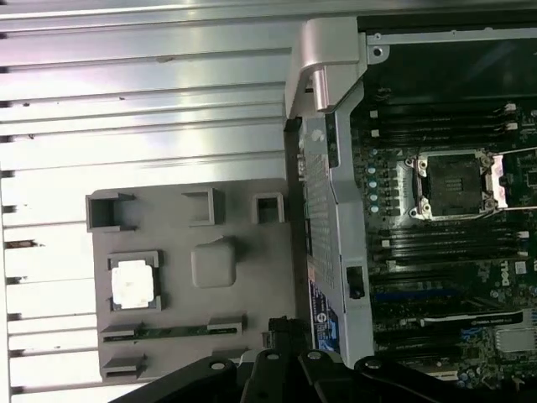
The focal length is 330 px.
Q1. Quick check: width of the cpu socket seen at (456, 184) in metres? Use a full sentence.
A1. Edge to edge, the cpu socket seen at (456, 184) spans 0.092 m.

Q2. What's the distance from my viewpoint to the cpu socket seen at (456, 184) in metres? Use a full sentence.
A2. Measured from the camera, the cpu socket seen at (456, 184) is 0.357 m away.

